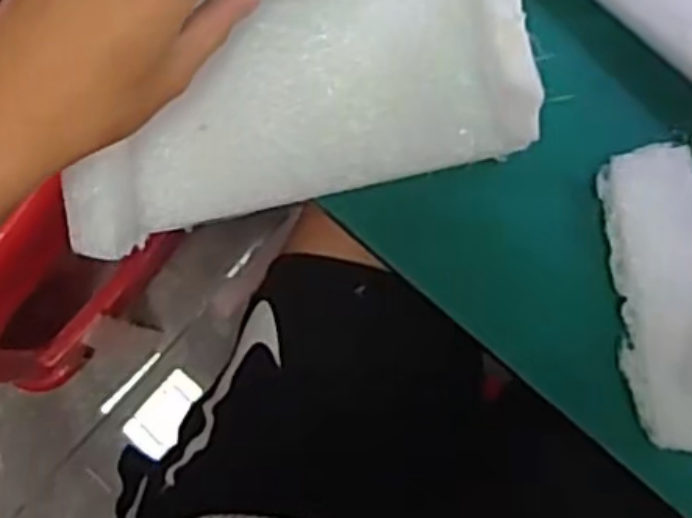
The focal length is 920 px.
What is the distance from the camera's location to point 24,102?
29.6 centimetres

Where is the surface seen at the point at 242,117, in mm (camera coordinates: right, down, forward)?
(-46, -63, 409)

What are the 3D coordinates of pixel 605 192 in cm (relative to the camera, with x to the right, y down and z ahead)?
(11.0, -3.0, 42.4)

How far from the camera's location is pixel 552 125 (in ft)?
1.44

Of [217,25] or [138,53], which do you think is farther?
[217,25]

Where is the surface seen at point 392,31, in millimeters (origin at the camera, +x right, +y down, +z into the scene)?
(20, -99, 405)

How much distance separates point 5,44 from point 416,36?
0.18 m

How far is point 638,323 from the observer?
423 mm

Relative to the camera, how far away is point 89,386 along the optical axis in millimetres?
1179

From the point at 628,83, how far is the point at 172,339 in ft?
2.78

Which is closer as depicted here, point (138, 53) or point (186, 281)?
point (138, 53)

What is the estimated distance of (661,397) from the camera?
421 millimetres

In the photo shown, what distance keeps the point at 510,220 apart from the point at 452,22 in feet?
0.33

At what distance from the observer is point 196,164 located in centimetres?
40.7

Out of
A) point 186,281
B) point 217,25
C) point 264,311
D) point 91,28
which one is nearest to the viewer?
point 91,28

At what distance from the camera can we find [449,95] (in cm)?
40.8

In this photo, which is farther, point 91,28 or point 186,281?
point 186,281

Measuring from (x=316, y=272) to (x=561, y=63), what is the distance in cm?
24.2

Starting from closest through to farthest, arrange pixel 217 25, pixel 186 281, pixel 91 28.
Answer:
pixel 91 28 < pixel 217 25 < pixel 186 281

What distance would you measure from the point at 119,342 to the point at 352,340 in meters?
0.63

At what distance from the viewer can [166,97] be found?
0.33m

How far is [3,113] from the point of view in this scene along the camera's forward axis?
0.29 meters
